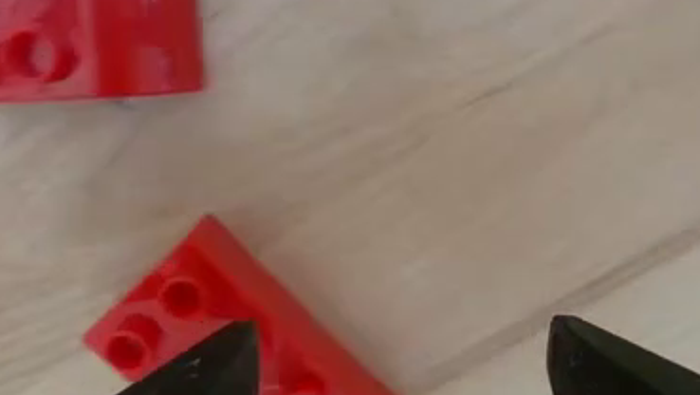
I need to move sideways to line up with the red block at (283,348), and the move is 0.022 m to the left.
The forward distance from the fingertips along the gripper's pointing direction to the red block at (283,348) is 0.013 m.
